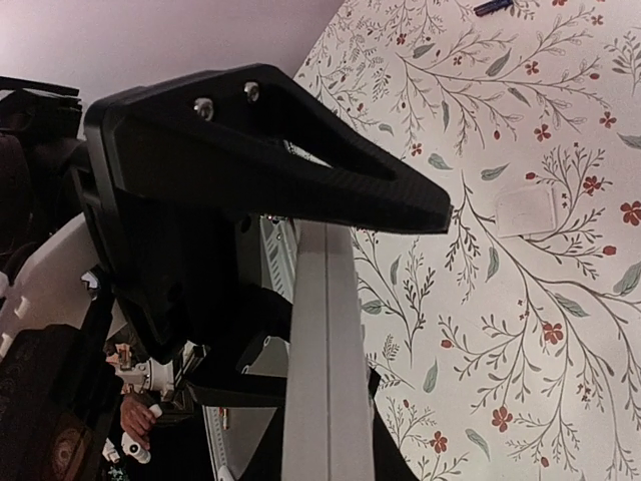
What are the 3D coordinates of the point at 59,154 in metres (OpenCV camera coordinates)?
(-0.126, -0.040, 0.128)

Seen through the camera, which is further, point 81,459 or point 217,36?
point 217,36

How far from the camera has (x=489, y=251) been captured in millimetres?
244

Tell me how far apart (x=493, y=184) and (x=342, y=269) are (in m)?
0.22

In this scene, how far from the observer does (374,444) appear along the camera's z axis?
0.07 metres

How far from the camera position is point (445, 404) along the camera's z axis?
0.806ft

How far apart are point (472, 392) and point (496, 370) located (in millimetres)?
28

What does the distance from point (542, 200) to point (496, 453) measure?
188mm

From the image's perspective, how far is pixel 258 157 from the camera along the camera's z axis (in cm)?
7.0

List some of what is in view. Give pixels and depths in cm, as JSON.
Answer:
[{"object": "remote", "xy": [326, 351], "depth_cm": 6.8}]

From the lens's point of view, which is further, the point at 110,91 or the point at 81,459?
the point at 110,91

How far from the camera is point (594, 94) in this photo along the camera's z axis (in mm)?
179

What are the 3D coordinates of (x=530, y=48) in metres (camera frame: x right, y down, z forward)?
(0.179, -0.164, 0.225)

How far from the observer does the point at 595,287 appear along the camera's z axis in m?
0.17

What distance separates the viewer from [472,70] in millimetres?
278

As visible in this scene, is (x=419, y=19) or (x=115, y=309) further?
(x=419, y=19)

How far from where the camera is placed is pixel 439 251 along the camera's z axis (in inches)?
11.20

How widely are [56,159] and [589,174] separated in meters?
0.31
